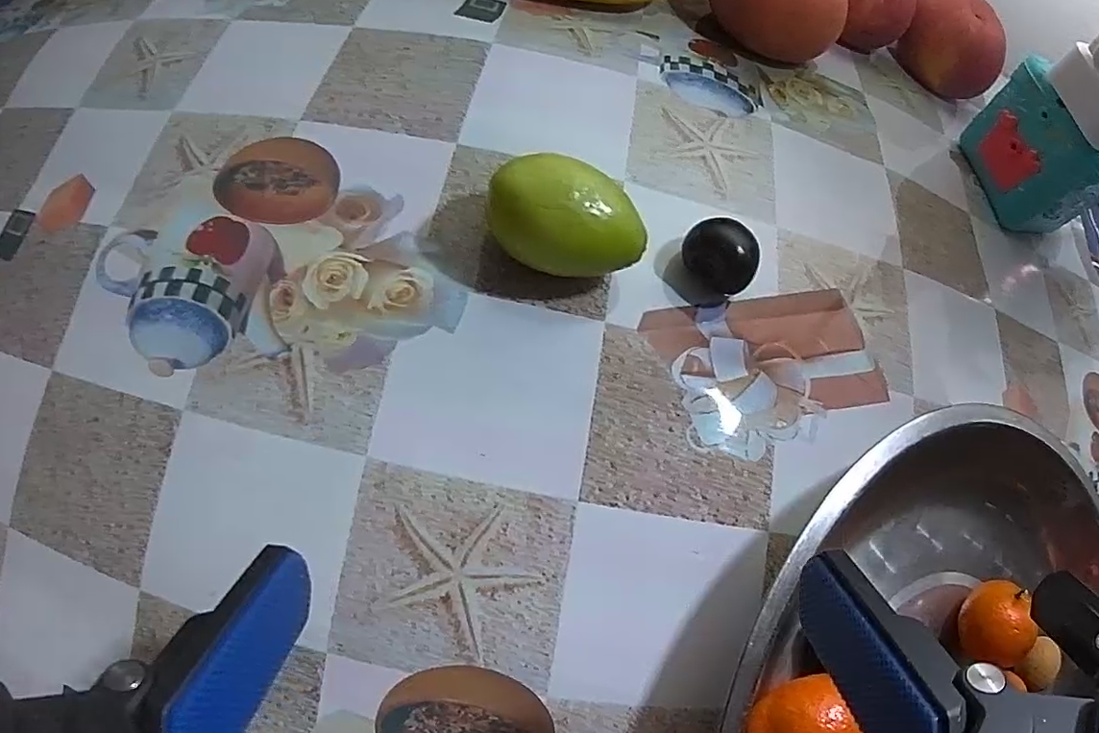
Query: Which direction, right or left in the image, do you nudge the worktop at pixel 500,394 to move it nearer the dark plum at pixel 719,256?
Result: Right
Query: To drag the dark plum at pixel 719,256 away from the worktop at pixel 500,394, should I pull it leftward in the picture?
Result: No
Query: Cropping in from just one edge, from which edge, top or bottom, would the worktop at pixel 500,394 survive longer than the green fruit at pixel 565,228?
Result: Top
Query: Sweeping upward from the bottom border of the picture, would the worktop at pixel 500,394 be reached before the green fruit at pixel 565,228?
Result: Yes
